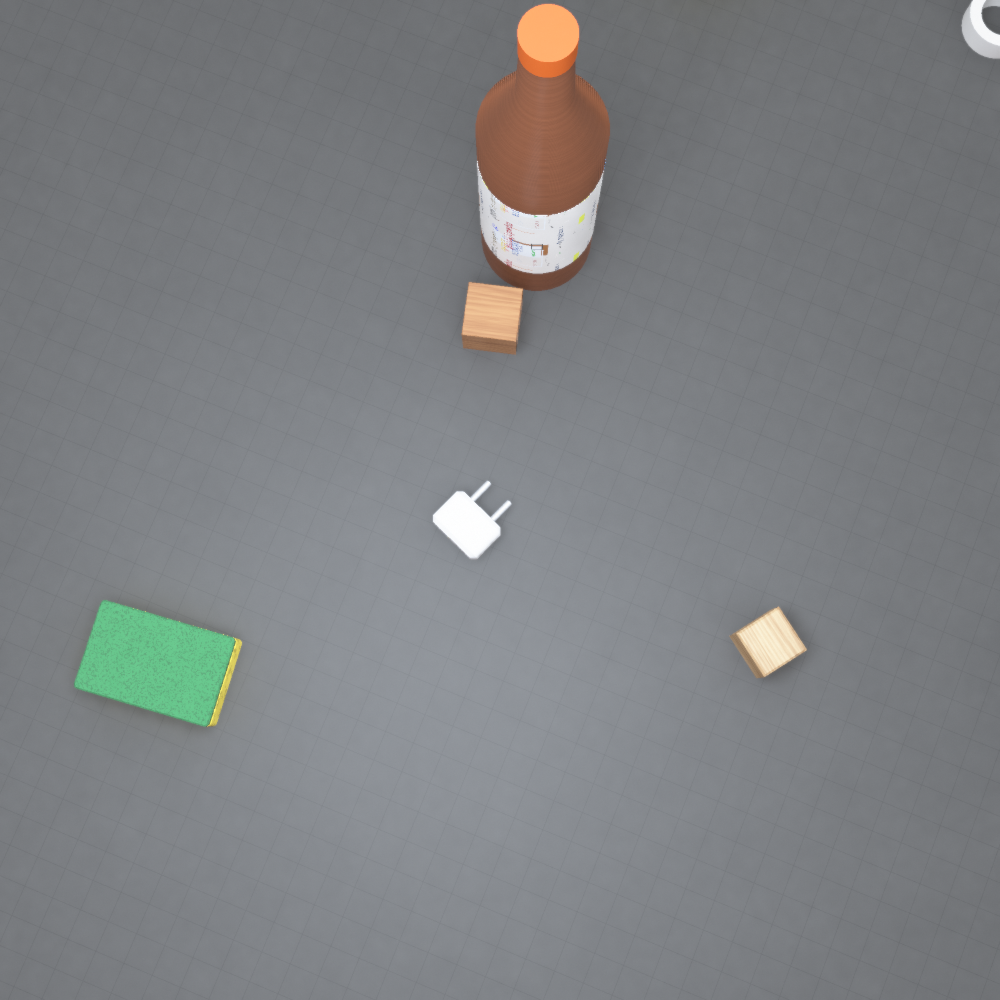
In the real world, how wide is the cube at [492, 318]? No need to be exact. 4 centimeters.
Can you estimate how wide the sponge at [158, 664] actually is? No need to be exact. 6 centimeters.
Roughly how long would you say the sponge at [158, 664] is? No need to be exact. 9 centimeters.
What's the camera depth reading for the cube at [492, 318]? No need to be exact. 95 centimeters.
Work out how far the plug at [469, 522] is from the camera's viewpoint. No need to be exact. 94 centimeters.
